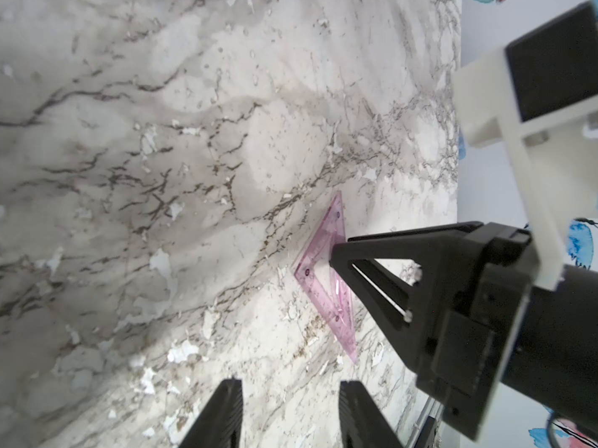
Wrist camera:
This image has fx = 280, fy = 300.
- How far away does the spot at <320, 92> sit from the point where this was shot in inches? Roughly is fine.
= 7
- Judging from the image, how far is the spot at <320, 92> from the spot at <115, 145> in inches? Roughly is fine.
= 5
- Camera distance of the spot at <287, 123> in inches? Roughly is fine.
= 6
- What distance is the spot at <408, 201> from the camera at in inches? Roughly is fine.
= 12
